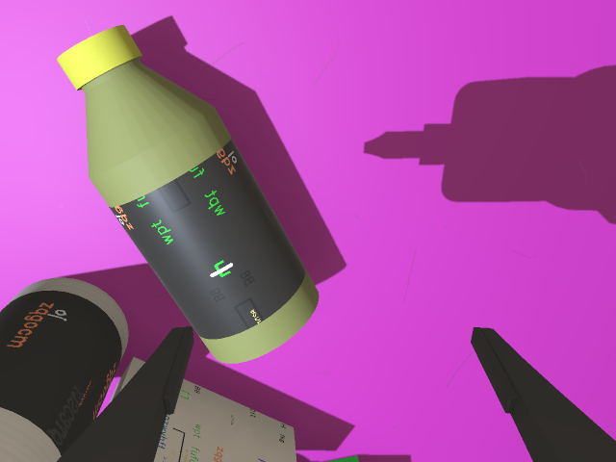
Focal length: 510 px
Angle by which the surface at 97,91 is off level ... 36°
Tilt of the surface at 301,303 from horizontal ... 52°
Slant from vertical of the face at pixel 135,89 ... 48°
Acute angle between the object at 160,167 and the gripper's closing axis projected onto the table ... 62°
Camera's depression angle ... 69°
